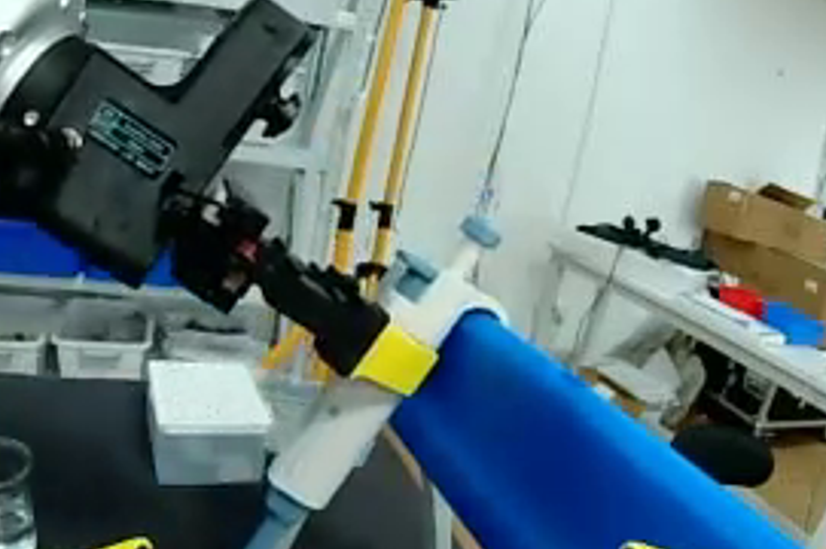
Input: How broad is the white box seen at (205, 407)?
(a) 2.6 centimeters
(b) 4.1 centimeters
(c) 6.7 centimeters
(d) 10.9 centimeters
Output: d
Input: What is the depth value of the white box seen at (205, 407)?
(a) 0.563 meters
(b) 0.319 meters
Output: a
